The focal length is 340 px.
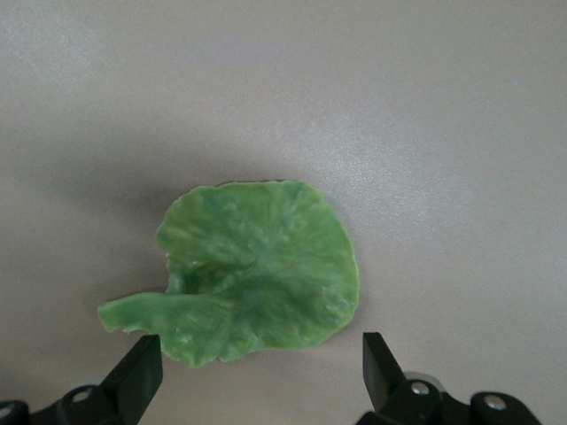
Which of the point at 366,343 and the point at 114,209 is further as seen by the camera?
the point at 114,209

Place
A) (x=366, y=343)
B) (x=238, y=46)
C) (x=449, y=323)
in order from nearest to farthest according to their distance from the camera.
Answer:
(x=366, y=343) → (x=238, y=46) → (x=449, y=323)

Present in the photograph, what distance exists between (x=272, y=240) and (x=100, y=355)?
12.5 centimetres

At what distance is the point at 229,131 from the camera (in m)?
0.188

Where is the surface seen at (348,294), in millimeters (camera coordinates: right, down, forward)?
(36, 46, 195)

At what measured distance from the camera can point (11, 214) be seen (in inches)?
7.54

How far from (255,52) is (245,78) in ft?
0.047

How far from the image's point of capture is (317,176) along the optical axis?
19.2cm

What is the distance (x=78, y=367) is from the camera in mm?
203

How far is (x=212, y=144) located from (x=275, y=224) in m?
0.056

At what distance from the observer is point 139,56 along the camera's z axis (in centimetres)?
18.3

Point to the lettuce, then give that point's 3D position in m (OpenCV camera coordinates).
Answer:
(257, 283), at (-0.016, 0.040, 0.195)

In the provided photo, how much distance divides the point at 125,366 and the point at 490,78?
223 mm

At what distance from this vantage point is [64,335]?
200mm

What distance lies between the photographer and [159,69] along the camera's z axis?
0.184 meters

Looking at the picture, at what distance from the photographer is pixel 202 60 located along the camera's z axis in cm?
18.3

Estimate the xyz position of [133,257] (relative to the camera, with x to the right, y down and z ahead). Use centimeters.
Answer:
(-8.7, 2.5, 19.6)

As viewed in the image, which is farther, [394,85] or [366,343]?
[394,85]
